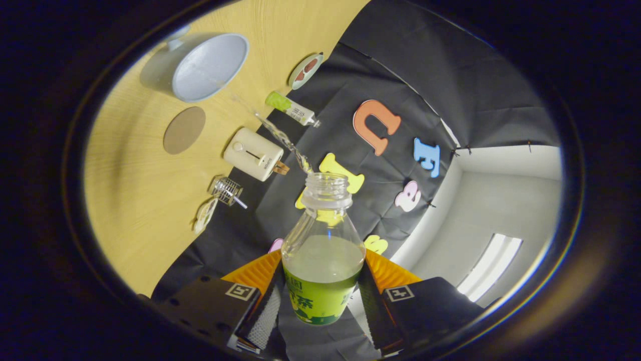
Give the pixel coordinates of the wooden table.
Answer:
(135, 201)

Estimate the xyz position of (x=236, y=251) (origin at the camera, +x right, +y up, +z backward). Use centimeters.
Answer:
(-52.6, -46.4, -77.2)

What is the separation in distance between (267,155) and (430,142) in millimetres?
1109

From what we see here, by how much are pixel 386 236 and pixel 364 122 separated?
0.918 m

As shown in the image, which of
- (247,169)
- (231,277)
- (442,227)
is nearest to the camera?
(231,277)

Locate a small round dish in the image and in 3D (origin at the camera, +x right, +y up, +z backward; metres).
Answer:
[305,70], at (-0.082, 0.552, -0.515)

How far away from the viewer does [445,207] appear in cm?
130.8

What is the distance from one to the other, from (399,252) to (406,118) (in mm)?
1273

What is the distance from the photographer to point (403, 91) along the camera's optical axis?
775 mm

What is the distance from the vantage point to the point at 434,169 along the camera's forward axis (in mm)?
1048

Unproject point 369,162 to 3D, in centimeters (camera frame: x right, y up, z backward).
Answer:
(24.5, 13.4, -86.6)

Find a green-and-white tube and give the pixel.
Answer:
(290, 108)

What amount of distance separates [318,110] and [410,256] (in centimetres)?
161.6

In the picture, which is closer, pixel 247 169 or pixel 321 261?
pixel 321 261

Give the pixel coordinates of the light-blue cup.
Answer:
[210,65]

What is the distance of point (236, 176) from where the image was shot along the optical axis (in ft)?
2.235

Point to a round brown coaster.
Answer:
(184,130)

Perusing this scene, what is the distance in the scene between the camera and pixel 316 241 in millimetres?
101

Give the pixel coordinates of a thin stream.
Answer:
(280, 135)

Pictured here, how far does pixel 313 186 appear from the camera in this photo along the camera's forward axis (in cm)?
10.6

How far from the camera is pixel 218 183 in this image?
1.574ft

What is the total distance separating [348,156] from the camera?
2.694ft

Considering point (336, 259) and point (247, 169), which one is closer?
point (336, 259)
